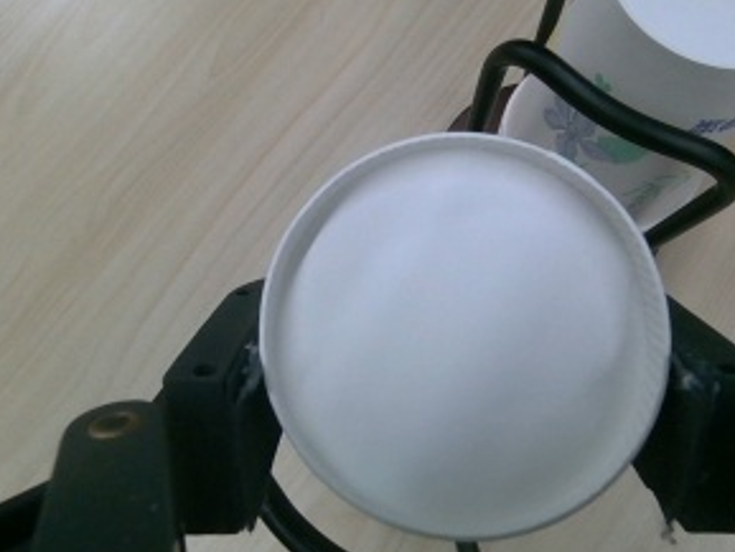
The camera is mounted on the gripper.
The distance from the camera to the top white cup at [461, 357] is 8 centimeters.
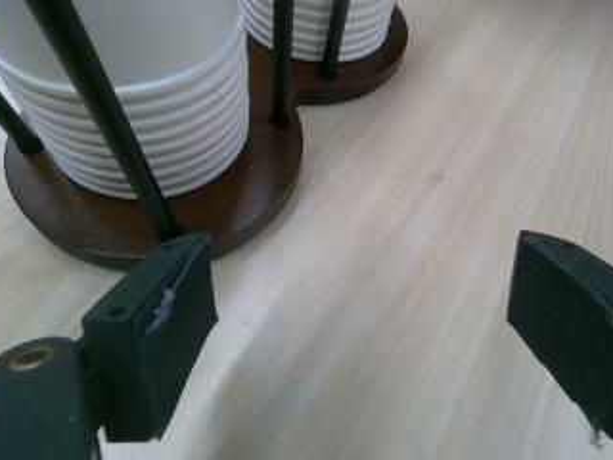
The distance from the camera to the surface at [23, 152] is 15 centimeters.
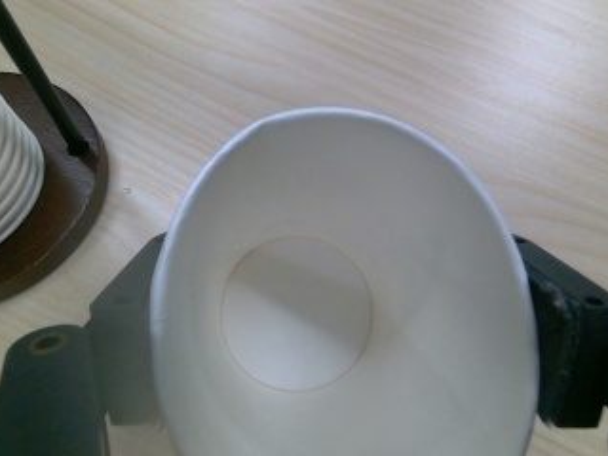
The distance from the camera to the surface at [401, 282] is 11 centimeters.
